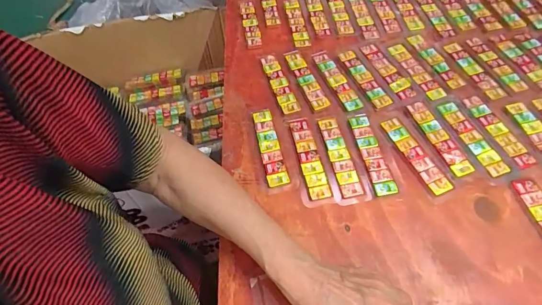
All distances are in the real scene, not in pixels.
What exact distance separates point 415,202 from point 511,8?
0.425 metres

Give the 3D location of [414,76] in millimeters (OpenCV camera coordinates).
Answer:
(213, -112, 520)

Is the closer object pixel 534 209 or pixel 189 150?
pixel 189 150

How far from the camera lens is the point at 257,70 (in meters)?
0.554

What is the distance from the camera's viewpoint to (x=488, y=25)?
57.5 cm

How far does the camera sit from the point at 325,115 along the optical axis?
1.613 ft

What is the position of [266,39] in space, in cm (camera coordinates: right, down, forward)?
(-0.7, -19.2, 59.5)

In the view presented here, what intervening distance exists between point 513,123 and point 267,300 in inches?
15.50

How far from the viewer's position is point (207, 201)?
346mm

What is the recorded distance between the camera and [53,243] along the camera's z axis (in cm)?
23.5

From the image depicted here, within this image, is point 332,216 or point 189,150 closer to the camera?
point 189,150

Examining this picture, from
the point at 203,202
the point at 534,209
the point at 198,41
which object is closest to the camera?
the point at 203,202

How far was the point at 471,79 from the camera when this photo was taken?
0.511 m

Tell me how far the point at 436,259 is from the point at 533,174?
6.56 inches

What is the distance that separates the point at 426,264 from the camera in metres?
0.379

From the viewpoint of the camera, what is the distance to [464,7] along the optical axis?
0.600 m

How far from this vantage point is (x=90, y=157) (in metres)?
0.277

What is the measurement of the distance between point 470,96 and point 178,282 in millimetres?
459

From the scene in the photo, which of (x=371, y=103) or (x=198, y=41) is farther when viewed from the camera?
(x=198, y=41)

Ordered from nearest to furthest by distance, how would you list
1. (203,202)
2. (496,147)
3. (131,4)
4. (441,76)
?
(203,202)
(496,147)
(441,76)
(131,4)

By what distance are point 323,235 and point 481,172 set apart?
0.690ft

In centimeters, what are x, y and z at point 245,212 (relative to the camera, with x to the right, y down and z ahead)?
(-2.5, 5.9, 34.6)

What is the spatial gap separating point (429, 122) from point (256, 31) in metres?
0.313
